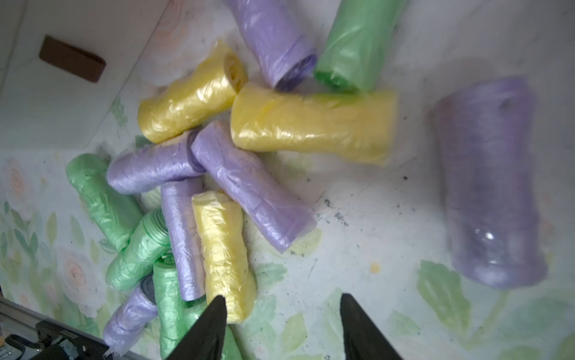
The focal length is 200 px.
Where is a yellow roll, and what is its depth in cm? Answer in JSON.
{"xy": [200, 95], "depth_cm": 14.9}
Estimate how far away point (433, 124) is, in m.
0.130
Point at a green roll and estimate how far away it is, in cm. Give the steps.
Position in the image: (114, 211)
Endpoints: (74, 157), (131, 234)
Size in the image = √((131 - 74)² + (234 - 157)²) = 96 px
Real size ≈ 10.1 cm
Depth = focal length · real size / size in the image = 200 · 10.1 / 96 = 21.0 cm
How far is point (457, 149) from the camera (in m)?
0.108
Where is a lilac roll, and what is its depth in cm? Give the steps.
Position in the image: (178, 191)
Endpoints: (181, 180), (184, 300)
Size in the image = √((184 - 181)² + (300 - 180)²) = 120 px
Real size ≈ 10.1 cm
Depth = focal length · real size / size in the image = 200 · 10.1 / 120 = 16.8 cm
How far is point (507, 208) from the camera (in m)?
0.101
